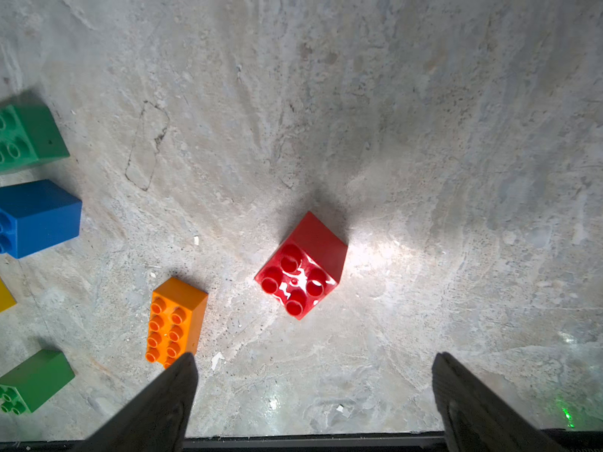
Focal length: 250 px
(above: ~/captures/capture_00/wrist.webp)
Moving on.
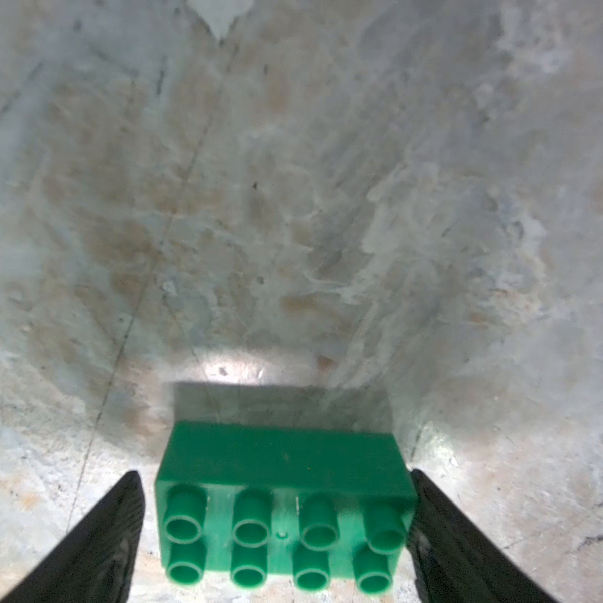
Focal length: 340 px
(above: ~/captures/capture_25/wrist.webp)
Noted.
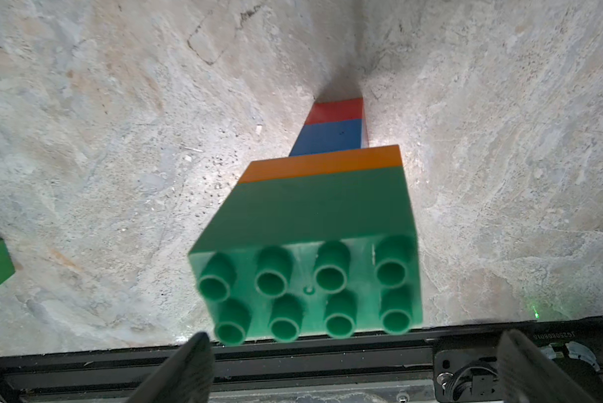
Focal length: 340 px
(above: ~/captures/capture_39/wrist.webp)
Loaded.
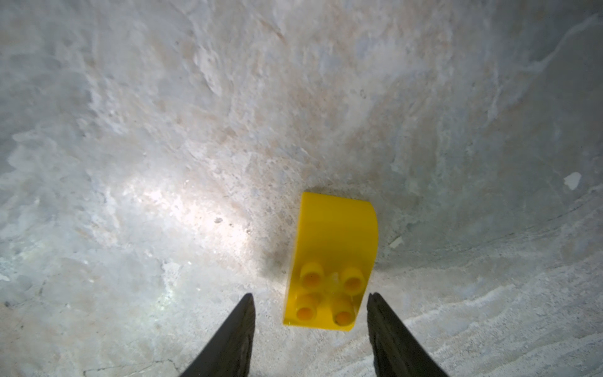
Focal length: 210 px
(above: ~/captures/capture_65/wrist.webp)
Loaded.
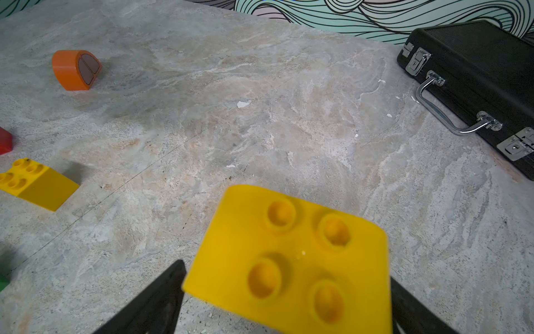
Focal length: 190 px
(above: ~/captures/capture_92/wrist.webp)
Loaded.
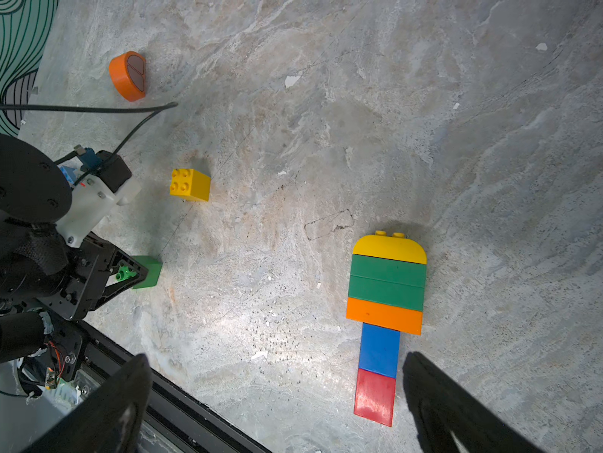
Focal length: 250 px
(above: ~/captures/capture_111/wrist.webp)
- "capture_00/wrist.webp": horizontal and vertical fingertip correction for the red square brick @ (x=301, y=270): 0.6 cm left / 1.1 cm up
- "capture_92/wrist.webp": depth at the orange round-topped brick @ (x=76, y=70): 28.3 cm
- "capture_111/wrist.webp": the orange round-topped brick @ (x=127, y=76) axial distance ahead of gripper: 37.3 cm
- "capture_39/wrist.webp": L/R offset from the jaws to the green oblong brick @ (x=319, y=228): 1.0 cm left
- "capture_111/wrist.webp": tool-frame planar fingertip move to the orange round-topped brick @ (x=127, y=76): 22.4 cm left / 10.2 cm up
